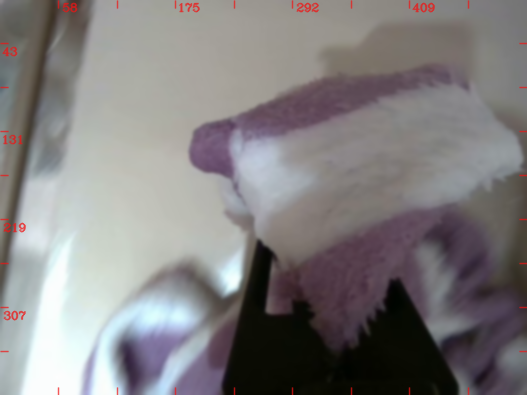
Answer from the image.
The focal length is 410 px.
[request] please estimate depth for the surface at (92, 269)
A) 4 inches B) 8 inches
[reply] B
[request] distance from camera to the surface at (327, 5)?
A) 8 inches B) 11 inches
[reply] A
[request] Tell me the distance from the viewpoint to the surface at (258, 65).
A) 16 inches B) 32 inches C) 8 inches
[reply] C
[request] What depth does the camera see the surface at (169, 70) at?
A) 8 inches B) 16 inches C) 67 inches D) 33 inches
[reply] A
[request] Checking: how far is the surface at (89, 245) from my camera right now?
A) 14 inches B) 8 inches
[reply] B
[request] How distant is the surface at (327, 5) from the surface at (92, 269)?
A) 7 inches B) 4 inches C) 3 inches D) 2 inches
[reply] A
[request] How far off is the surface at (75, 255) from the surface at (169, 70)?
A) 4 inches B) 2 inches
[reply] A
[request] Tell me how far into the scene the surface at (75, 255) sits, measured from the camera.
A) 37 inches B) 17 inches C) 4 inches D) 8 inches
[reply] D
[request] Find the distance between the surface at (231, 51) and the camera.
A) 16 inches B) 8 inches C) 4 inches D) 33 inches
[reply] B
